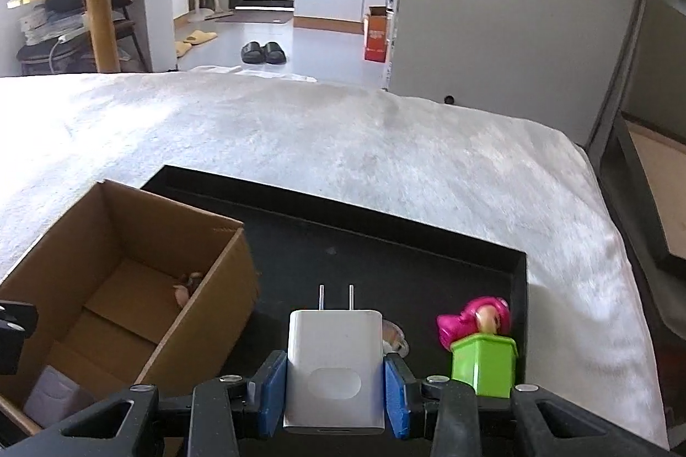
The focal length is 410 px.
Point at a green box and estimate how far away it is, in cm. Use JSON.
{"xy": [482, 357], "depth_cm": 26.6}
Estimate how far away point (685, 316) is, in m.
0.372
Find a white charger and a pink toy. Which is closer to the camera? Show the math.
White charger: at (335, 347), depth ≈ 12.9 cm
Pink toy: at (485, 315), depth ≈ 30.3 cm
Comparison: 12.9 < 30.3
Closer to the camera: white charger
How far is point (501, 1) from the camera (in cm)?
114.3
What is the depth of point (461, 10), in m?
1.207
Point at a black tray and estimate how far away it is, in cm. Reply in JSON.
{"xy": [414, 273], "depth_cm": 36.9}
